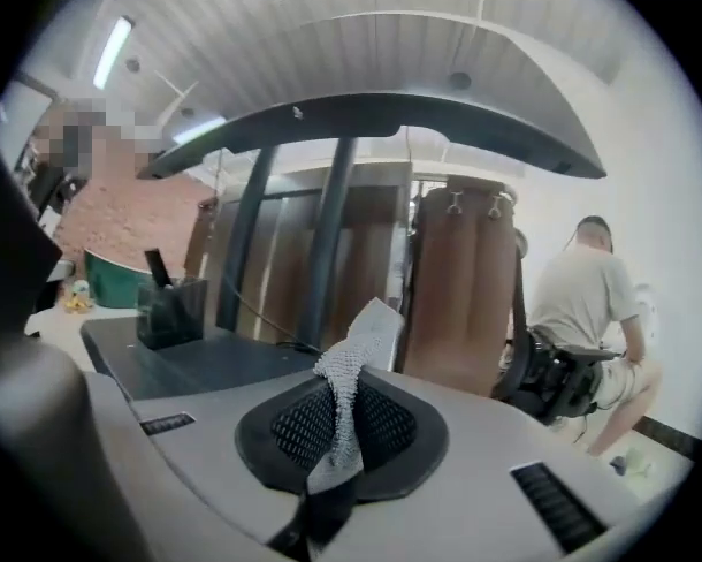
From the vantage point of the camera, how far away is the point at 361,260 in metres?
0.41

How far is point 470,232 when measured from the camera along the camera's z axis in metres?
0.36

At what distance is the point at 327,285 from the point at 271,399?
0.824 feet

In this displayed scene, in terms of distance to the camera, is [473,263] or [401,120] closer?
[401,120]

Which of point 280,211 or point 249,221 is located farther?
point 280,211

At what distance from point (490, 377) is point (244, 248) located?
0.65m

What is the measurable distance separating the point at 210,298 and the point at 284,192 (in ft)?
1.62

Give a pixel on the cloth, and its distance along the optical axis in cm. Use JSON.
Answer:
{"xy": [352, 364], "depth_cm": 9.9}

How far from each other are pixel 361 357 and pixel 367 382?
0.063ft

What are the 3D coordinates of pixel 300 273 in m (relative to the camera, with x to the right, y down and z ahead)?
(-0.135, -0.020, 0.455)

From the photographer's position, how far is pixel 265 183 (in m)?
0.36

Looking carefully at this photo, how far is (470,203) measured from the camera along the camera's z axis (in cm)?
36.1

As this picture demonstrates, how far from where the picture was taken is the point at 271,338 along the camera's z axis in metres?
0.46

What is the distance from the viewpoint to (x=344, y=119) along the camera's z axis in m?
0.22

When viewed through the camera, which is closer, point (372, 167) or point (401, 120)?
point (401, 120)

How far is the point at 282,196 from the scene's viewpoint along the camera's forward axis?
50.6 cm

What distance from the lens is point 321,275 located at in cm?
30.7

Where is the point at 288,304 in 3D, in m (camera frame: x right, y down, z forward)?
(-0.171, 0.065, 0.455)
